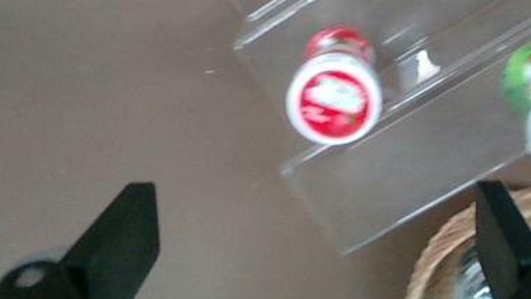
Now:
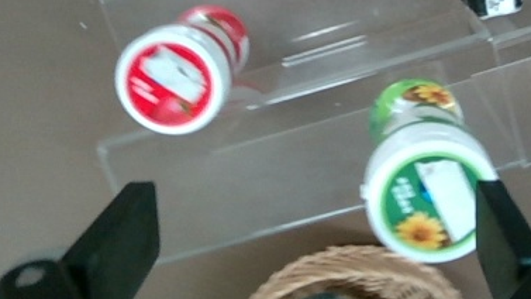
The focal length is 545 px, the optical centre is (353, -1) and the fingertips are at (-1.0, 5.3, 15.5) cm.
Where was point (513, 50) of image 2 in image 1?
out of view
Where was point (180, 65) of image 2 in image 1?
[340, 86]
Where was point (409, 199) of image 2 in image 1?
out of view
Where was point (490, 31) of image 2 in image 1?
out of view
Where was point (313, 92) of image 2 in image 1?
[446, 78]
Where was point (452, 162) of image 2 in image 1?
out of view
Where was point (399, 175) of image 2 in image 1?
out of view
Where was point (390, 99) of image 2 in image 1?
[520, 67]
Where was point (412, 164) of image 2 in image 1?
out of view
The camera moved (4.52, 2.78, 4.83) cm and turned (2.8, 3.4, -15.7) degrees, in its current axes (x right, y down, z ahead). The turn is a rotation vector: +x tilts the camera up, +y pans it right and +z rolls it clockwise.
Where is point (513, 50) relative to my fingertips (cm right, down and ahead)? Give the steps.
Match in image 1: out of view, so can't triangulate
Depth by eye: about 29.8 cm
Right of the camera = (x - centre x) * depth / focal length = (513 - 353) * 29.8 / 545 = 8.7 cm
Down from the camera = (y - centre y) * depth / focal length = (50 - (-1)) * 29.8 / 545 = 2.8 cm
Offset = (right, down, depth) - fingertips = (8.7, 2.8, 29.8) - (-1.0, 5.3, 15.5) = (9.7, -2.5, 14.3) cm
Would closing now pinch that exact spot? no
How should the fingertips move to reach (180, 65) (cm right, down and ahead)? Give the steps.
Match in image 1: (340, 86)
Lens distortion: small
Without the rotation = (340, 86) rotated by (-2.8, -3.4, 15.7) degrees = (281, 102)
Shift in x = 281 - 180 = 101 px
Pixels from centre = 281 - 353 = -72 px
Depth = (focal length * move right - pixels from centre * move ahead) / shift = (545 * 4.52 - (-72) * 4.83) / 101 = (2463.4 - (-347.76)) / 101 = 2811.16 / 101 = 27.8 cm
Right of the camera = (x - centre x) * depth / focal length = (180 - 353) * 27.8 / 545 = -8.8 cm
Down from the camera = (y - centre y) * depth / focal length = (65 - (-1)) * 27.8 / 545 = 3.4 cm
Offset = (right, down, depth) - fingertips = (-8.8, 3.4, 27.8) - (-1.0, 5.3, 15.5) = (-7.8, -1.9, 12.3) cm
Would closing now pinch that exact spot? no
